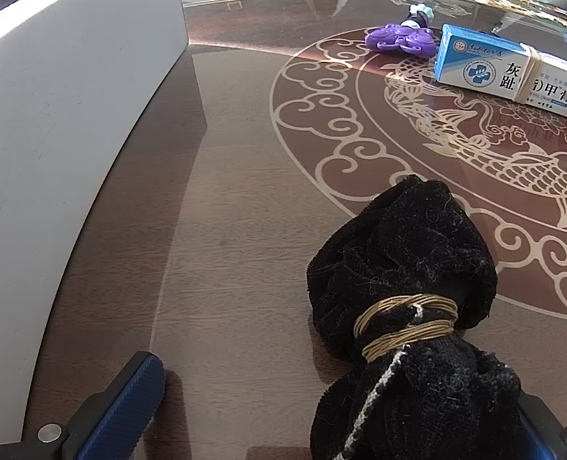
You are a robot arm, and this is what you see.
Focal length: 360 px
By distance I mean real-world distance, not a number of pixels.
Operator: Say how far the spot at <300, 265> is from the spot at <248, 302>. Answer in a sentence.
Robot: The segment joining the spot at <300, 265> and the spot at <248, 302> has a length of 2.5 cm.
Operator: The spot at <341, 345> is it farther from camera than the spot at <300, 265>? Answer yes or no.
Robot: No.
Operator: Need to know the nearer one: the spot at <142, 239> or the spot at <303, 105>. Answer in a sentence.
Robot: Out of the spot at <142, 239> and the spot at <303, 105>, closest to the camera is the spot at <142, 239>.
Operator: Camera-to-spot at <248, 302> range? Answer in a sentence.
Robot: From the viewpoint of this photo, the spot at <248, 302> is 13.0 cm away.
